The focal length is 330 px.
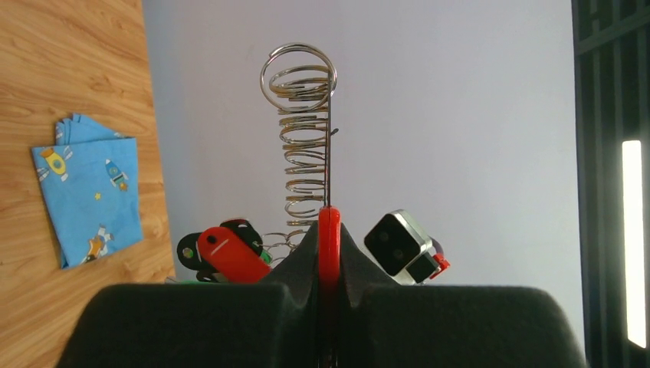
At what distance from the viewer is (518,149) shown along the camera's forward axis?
749 millimetres

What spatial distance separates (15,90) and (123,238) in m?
0.24

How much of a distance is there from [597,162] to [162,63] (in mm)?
2539

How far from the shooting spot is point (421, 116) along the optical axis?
2.454 ft

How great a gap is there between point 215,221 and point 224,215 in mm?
27

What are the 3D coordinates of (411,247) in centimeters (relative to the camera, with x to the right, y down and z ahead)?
(6.5, 4.8, 26.4)

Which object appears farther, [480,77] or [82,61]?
[480,77]

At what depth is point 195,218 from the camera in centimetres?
76.7

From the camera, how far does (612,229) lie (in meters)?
2.10

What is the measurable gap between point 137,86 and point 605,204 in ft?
8.63

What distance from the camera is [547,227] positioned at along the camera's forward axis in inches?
30.04

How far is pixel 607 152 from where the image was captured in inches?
82.90

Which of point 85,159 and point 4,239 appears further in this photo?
point 85,159

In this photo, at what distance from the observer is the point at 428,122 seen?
749 mm

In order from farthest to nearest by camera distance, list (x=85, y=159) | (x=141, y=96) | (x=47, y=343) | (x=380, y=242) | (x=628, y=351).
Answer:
(x=628, y=351)
(x=141, y=96)
(x=85, y=159)
(x=47, y=343)
(x=380, y=242)

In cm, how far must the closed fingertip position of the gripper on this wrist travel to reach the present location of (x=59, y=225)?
43.9

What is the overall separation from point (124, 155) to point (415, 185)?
578mm

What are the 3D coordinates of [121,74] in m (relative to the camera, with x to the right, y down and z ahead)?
(-0.377, -0.202, 0.589)

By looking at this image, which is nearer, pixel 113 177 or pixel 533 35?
pixel 113 177

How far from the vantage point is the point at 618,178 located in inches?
81.11

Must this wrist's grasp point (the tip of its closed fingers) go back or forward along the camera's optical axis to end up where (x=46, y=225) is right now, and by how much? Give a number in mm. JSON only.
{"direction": "forward", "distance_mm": 259}

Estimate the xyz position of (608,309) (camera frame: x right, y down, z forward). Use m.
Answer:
(1.747, 0.769, 2.060)

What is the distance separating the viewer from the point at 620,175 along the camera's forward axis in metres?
2.05

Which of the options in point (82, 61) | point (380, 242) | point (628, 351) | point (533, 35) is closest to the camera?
point (380, 242)

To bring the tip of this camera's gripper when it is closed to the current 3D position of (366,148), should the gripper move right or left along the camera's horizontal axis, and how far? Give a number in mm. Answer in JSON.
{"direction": "right", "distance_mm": 82}

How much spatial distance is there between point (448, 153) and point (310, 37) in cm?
40.7

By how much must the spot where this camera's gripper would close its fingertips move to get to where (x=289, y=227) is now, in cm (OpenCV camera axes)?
(-9.5, 7.4, 61.6)
